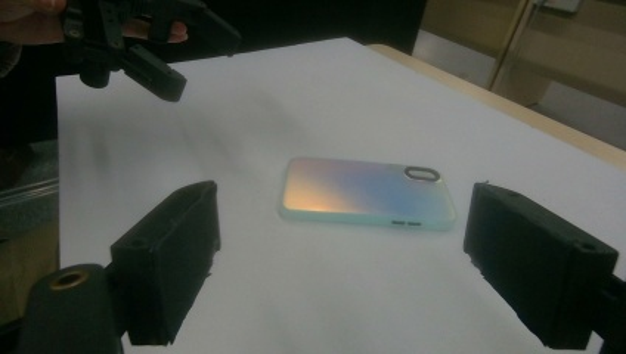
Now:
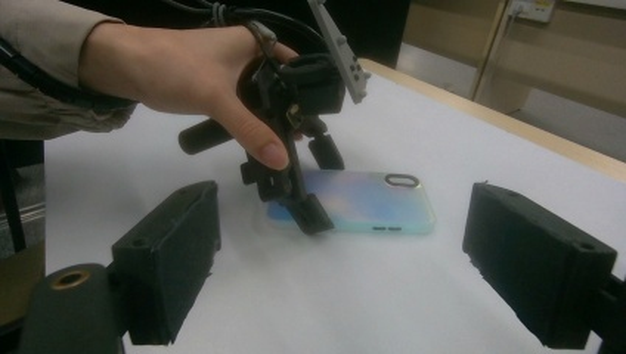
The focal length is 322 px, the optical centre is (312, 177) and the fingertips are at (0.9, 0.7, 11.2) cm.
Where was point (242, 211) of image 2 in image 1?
[255, 199]
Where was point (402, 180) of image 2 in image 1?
[422, 173]
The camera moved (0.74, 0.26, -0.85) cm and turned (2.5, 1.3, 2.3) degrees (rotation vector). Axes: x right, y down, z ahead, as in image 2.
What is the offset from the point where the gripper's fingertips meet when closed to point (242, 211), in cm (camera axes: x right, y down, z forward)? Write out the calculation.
Match in image 1: (255, 199)
Lens distortion: small
Corrected for the turn = (255, 199) rotated by (-2.5, -1.3, -2.3) degrees = (248, 216)
Parallax in x = 248 - 242 = 6 px, too small to triangulate
Depth ~ 28.7 cm
Right of the camera = (x - centre x) * depth / focal length = (242 - 312) * 28.7 / 322 = -6.2 cm
Down from the camera = (y - centre y) * depth / focal length = (211 - 177) * 28.7 / 322 = 3.0 cm
Offset = (right, down, depth) - fingertips = (-6.2, 3.0, 28.7) - (0.9, 0.7, 11.2) = (-7.1, 2.3, 17.5) cm
Would closing now pinch that exact spot? no
